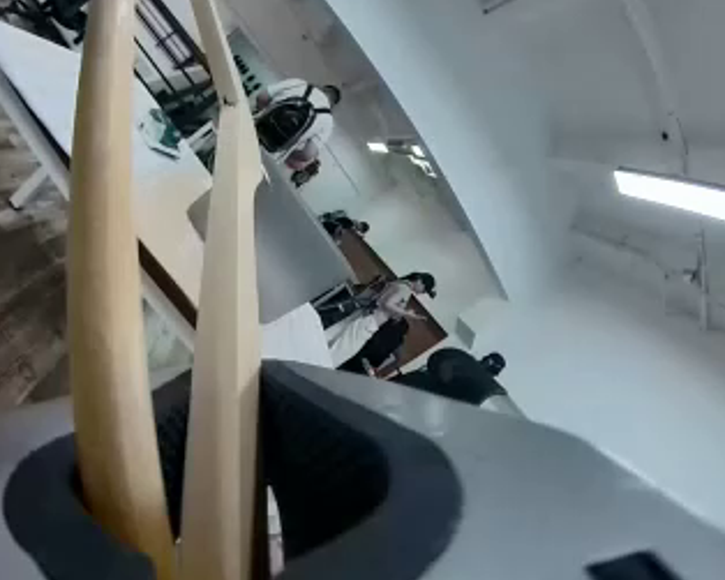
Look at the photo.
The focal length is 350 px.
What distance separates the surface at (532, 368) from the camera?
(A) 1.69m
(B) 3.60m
(B)
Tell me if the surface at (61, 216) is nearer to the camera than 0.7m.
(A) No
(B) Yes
(A)
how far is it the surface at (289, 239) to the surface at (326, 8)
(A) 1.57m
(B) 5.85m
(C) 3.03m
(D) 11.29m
(C)
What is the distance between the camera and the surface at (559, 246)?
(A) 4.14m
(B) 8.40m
(A)
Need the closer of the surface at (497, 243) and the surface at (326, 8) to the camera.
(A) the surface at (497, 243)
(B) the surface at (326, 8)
(B)
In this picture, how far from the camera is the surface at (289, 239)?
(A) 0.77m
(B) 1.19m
(A)
